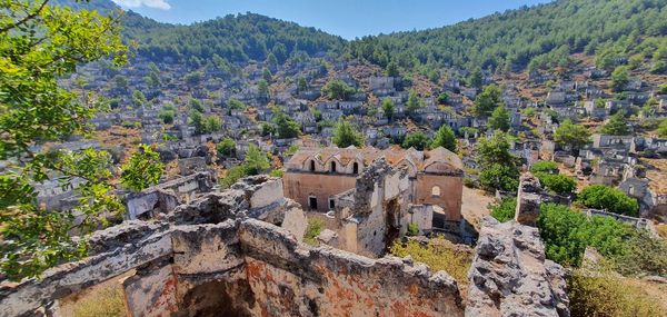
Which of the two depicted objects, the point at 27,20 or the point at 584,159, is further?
the point at 584,159

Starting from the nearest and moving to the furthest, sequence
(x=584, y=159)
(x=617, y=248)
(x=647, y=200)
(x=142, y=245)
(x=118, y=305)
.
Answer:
(x=142, y=245)
(x=118, y=305)
(x=617, y=248)
(x=647, y=200)
(x=584, y=159)

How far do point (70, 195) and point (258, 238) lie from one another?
155 feet

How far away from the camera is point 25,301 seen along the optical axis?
6.96m

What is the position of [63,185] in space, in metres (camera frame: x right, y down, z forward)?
(-3.85, 0.38, 4.81)

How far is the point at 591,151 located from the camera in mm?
56281

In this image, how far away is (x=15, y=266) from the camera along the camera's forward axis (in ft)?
14.6

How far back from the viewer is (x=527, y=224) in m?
12.7

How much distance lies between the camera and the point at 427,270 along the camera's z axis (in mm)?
7160

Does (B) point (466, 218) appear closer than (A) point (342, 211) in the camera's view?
No

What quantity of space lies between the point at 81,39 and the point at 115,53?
774 mm

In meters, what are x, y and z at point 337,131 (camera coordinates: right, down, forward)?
(0.70, -4.80, 60.66)

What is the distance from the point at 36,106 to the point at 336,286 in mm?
6648

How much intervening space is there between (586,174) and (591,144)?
53.8 feet

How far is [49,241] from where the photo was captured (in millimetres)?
4820

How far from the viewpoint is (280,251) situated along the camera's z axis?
8836 millimetres

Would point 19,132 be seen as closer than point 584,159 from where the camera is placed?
Yes

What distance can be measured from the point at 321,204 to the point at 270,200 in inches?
672

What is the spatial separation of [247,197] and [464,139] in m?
67.1

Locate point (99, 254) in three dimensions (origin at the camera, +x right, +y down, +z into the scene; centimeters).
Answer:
(-572, 234, 823)

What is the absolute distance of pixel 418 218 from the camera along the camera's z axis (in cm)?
2362

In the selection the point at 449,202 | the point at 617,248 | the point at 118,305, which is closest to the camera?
the point at 118,305

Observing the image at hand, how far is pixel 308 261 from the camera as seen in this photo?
8.44 m
